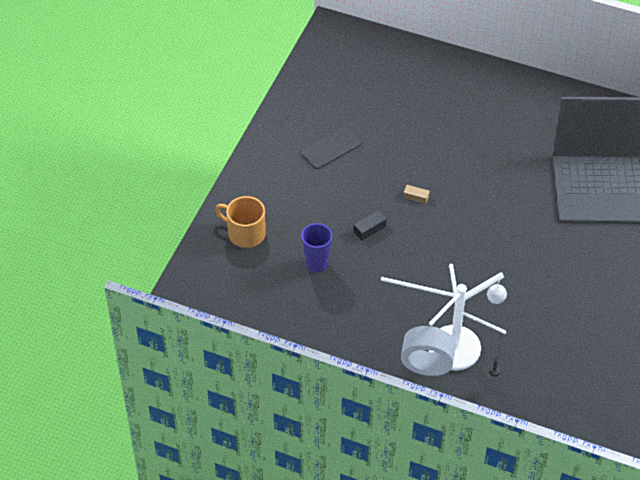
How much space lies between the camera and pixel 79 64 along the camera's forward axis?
5159 millimetres

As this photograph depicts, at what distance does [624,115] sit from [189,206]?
1.511 metres

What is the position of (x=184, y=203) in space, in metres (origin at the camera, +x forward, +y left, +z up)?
(4.804, 0.406, 0.109)

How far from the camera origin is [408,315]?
361.2cm

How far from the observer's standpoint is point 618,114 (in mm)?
3789

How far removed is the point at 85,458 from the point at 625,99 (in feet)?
5.570

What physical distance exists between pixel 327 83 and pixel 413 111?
23.4cm

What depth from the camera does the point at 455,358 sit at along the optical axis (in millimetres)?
3524

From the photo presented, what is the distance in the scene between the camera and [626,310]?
362.2 cm

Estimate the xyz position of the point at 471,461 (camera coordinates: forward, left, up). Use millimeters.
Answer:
(3343, -316, -462)

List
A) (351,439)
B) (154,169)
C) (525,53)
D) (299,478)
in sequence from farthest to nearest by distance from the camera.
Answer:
(154,169) → (525,53) → (299,478) → (351,439)

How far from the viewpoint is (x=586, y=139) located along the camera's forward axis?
12.624 feet

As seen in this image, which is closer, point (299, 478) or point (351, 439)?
point (351, 439)

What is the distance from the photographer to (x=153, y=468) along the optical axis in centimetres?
395.1

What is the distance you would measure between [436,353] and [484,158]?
0.734m

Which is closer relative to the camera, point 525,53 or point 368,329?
point 368,329

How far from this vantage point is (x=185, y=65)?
5.157 m
